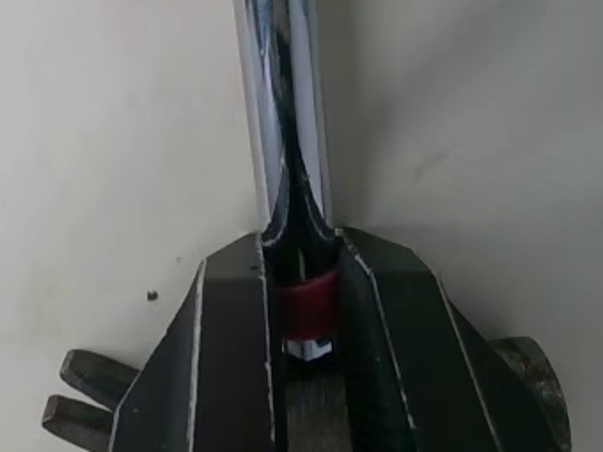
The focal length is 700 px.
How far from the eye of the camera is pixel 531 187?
95 millimetres

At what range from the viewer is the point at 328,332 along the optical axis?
0.305 feet

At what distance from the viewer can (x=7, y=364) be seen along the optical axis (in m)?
0.104

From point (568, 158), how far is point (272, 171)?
3.9 cm

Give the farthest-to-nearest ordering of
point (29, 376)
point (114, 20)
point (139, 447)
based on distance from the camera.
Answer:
point (29, 376), point (114, 20), point (139, 447)

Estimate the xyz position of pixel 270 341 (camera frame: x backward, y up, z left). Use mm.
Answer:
(-70, -11, 3)

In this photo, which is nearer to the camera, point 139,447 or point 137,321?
point 139,447

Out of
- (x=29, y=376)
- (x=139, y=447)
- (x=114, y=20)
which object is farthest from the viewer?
(x=29, y=376)

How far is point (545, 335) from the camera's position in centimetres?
10.5

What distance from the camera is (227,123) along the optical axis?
9.1 cm

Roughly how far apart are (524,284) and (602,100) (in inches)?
1.06

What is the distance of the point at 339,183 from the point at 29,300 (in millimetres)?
48

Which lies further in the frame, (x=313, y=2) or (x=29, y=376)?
(x=29, y=376)

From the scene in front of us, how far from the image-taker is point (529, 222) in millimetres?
97

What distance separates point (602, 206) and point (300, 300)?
43 mm

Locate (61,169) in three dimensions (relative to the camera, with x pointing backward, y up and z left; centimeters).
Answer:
(-9.2, 0.8, 3.3)

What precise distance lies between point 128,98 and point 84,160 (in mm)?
11

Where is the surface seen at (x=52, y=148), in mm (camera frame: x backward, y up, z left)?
(-90, 11, 33)

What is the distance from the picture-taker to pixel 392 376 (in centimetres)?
6.8

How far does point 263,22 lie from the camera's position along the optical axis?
7.8 cm

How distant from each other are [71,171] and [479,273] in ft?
0.190

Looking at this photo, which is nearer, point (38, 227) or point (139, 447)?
point (139, 447)

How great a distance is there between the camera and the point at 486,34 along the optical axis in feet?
0.284
